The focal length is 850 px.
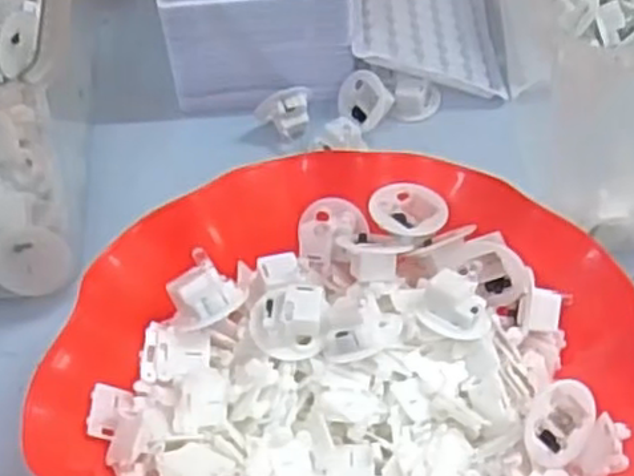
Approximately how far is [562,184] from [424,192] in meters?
0.109

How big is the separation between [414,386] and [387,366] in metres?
0.013

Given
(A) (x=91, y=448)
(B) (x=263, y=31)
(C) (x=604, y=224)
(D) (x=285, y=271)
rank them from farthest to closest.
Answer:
(B) (x=263, y=31), (C) (x=604, y=224), (D) (x=285, y=271), (A) (x=91, y=448)

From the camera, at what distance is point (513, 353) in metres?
0.333

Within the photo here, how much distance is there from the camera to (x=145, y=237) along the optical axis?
357 mm

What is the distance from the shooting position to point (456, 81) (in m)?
0.488

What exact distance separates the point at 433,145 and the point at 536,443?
0.709ft

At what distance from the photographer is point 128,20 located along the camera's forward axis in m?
0.552

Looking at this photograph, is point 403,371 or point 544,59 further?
point 544,59

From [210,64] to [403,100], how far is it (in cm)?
10.6

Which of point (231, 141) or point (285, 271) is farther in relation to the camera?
point (231, 141)

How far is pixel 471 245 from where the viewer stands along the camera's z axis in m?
0.349

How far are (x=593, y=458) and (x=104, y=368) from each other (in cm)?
18.7

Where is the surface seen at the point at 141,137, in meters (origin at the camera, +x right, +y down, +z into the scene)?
(-0.094, -0.053, 0.488)

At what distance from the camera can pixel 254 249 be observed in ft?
1.223

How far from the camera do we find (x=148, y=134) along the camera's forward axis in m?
0.491

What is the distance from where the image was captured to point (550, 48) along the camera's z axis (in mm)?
492

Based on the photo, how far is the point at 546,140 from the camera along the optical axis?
467mm

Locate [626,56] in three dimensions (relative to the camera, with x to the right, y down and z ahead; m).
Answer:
(0.179, -0.103, 0.486)

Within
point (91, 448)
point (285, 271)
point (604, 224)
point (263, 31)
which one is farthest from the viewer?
point (263, 31)

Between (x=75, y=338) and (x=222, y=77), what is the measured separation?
200 millimetres

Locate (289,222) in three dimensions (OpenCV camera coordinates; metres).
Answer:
(-0.011, -0.006, 0.373)

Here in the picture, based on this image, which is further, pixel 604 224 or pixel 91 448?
pixel 604 224
